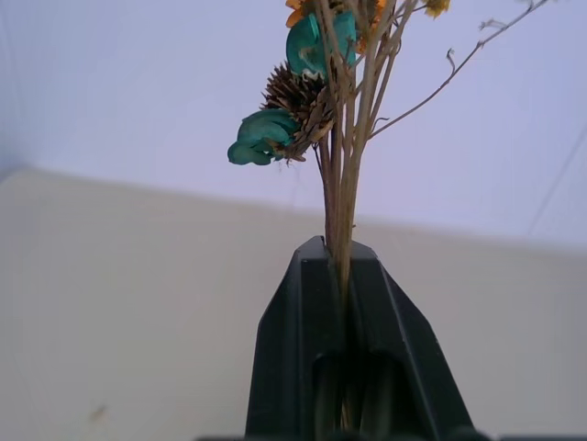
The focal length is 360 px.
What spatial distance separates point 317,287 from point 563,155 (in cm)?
58.9

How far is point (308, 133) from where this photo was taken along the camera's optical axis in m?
0.089

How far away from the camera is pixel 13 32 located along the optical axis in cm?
42.3

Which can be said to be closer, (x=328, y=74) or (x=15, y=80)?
(x=328, y=74)

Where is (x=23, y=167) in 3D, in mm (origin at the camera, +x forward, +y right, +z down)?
(505, -386, -81)

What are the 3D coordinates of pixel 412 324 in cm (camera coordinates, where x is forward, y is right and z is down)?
(6.6, 2.2, 1.9)

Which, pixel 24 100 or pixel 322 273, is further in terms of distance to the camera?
pixel 24 100

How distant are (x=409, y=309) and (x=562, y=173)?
59.1cm

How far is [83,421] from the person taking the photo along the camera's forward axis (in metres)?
0.249

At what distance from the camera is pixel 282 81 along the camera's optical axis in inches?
3.78

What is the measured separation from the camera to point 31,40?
1.402 feet

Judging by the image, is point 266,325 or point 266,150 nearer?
point 266,325

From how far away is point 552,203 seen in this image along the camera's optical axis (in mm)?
546

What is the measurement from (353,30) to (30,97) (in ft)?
1.744

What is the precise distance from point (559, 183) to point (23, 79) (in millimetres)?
752

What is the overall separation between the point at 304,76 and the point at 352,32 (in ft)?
0.052

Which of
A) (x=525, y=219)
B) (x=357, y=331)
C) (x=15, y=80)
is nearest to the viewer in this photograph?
(x=357, y=331)

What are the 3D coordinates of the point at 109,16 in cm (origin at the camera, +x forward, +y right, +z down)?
(41.6, -21.8, -24.4)

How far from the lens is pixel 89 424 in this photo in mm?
247

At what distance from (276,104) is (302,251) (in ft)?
0.139

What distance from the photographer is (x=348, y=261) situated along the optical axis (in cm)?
7.6

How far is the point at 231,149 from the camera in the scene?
3.89 inches

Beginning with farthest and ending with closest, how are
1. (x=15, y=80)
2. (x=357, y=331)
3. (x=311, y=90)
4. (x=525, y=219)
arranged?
(x=525, y=219)
(x=15, y=80)
(x=311, y=90)
(x=357, y=331)
